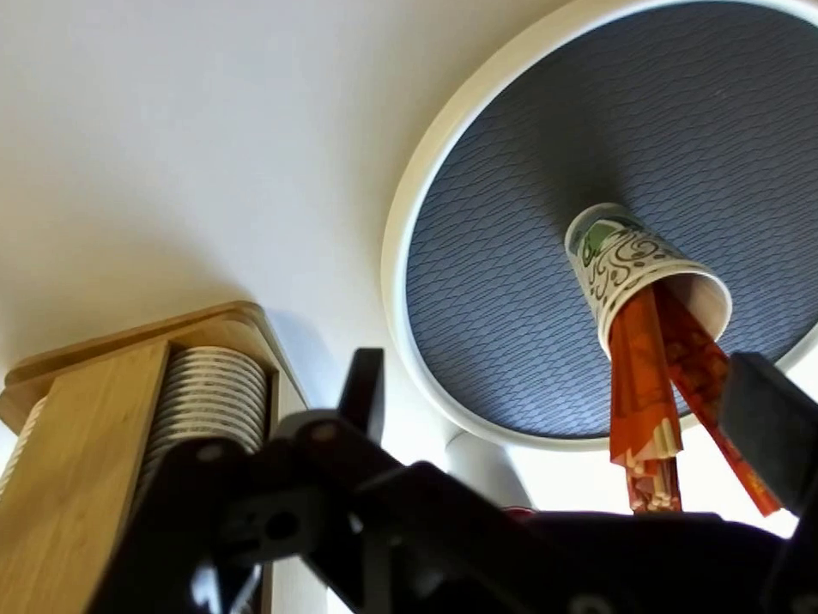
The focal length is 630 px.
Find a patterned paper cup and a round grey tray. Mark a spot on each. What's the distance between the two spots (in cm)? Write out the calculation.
Patterned paper cup: pixel (621, 256), depth ≈ 42.8 cm
Round grey tray: pixel (698, 117), depth ≈ 47.3 cm
Difference across the image ≈ 12.9 cm
Depth difference = 47.3 − 42.8 = 4.5 cm
Distance = √(difference across the image² + depth difference²) = √(12.9² + 4.5²) = 13.7 cm
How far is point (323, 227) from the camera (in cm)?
49.0
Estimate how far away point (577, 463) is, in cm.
70.8
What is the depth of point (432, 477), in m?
0.10
